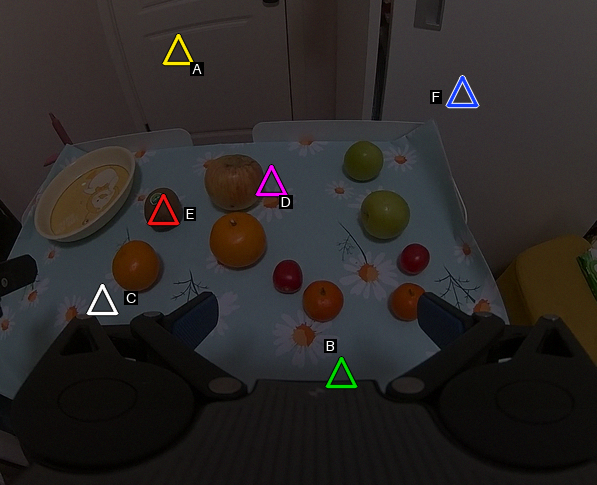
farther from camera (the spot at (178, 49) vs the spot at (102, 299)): the spot at (178, 49)
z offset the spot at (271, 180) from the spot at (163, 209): 2.6 inches
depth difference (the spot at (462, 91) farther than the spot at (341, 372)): 7.1 inches
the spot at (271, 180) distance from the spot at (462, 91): 14.8 inches
